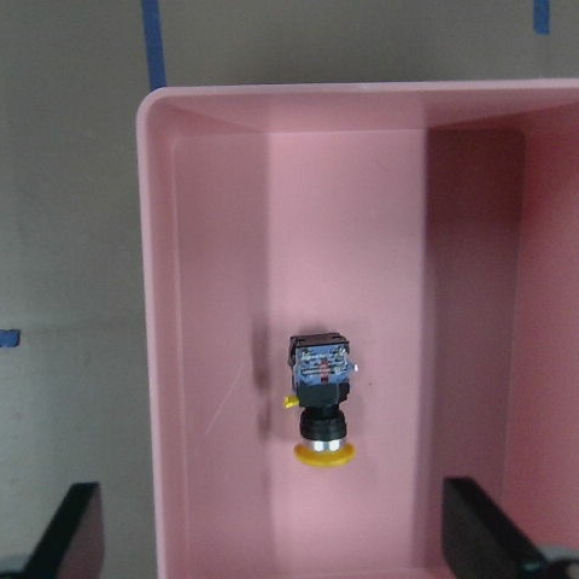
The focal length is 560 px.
* **L/R offset from the fingertips to the pink bin near (426, 222):** 11.1 cm to the right.
* **the pink bin near (426, 222) approach depth from the jaw tips:** 20.0 cm.
* **Up/down (gripper camera) from the gripper's centerline to the pink bin near (426, 222):** Up.
